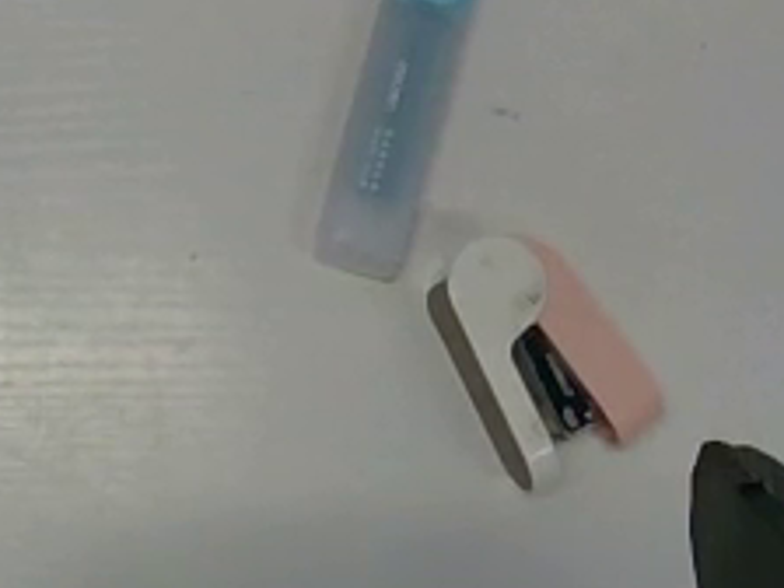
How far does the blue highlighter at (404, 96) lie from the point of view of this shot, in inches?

14.3 in.

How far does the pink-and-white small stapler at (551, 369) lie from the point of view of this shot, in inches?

13.7 in.

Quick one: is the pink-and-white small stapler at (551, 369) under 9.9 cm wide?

Yes.

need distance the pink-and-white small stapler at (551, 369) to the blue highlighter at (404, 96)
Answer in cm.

8.1 cm.

